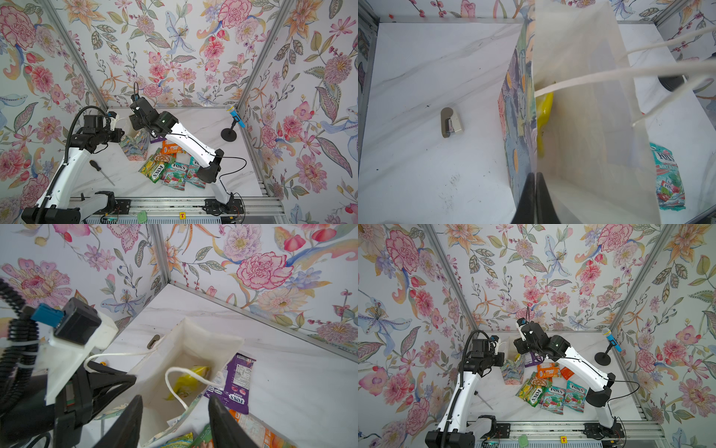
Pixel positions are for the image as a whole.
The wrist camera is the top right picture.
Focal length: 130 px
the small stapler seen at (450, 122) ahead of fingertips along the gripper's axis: 197 mm
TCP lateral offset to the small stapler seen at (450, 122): left by 198 mm
